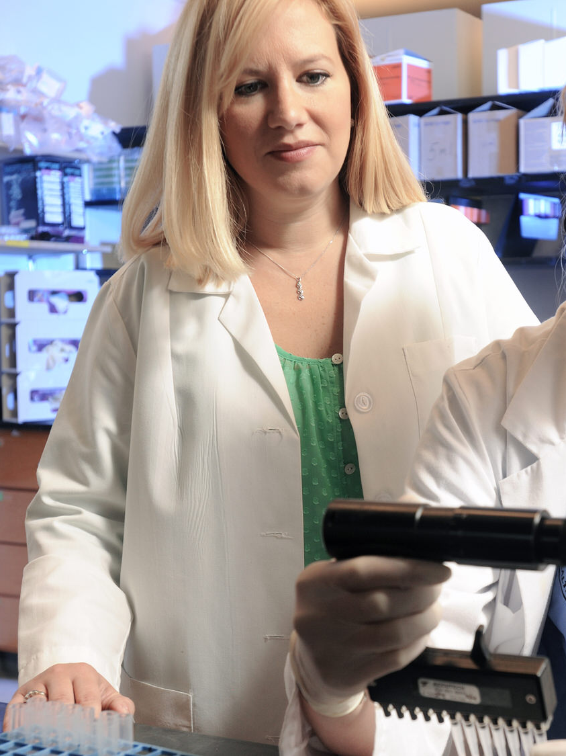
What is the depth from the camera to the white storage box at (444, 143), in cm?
470.3
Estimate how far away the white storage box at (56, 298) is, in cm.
455.1
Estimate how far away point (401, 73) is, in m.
4.965
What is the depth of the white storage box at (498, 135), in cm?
457.0
